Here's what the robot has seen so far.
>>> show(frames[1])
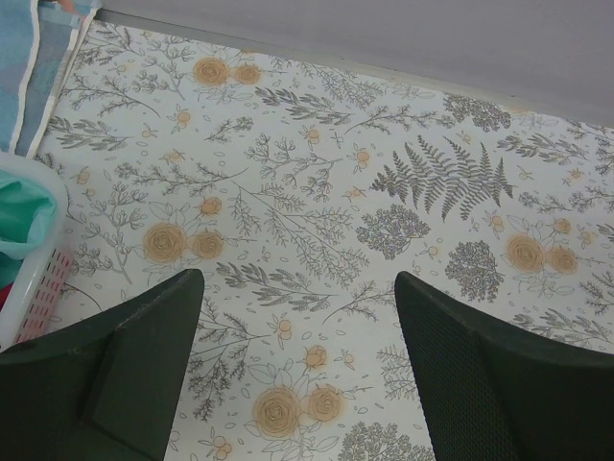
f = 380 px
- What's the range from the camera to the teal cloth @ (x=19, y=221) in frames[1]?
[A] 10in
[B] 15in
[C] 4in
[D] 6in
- A
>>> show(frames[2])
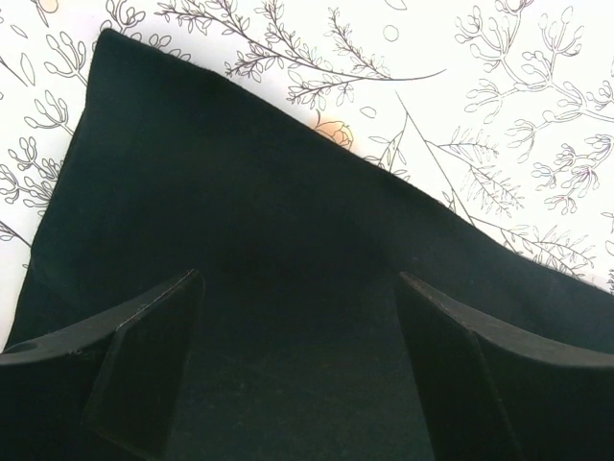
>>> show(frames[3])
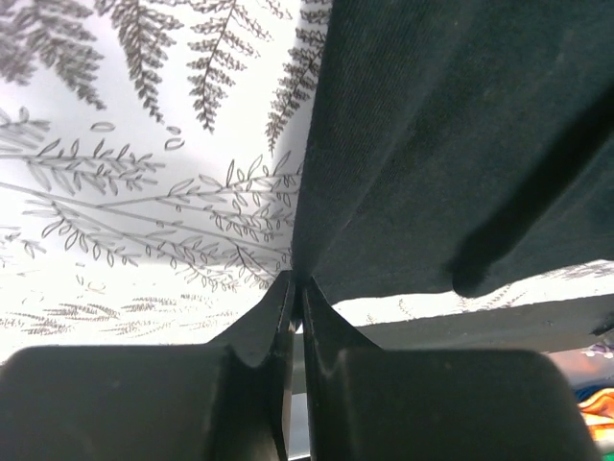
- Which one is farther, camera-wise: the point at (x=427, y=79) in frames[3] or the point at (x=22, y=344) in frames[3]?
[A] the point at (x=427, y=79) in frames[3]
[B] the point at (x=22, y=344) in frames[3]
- B
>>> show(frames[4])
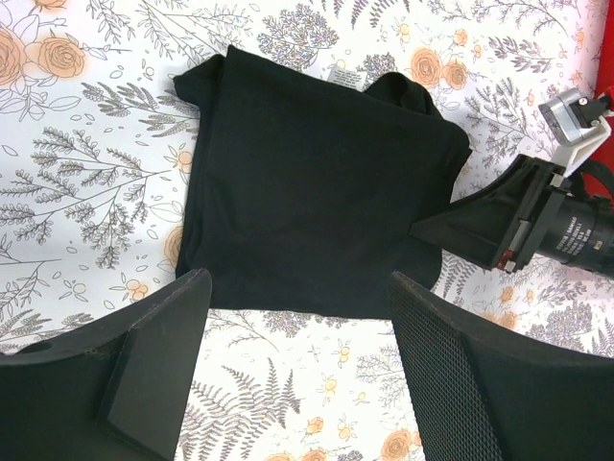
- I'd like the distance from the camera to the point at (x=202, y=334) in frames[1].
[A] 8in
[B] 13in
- B
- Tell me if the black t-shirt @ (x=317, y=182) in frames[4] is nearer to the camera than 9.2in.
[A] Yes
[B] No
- B
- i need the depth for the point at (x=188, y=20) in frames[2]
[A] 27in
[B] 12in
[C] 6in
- C
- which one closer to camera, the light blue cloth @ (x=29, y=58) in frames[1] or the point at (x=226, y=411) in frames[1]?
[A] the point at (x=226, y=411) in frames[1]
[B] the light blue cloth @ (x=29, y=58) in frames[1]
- A
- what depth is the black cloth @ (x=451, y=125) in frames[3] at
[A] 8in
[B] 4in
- B
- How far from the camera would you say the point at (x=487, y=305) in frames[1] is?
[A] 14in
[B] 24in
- A
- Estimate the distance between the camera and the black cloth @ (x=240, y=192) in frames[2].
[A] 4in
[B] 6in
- B
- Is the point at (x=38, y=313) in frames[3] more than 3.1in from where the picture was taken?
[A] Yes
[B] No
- A
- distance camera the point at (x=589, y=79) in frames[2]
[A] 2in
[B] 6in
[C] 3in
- B
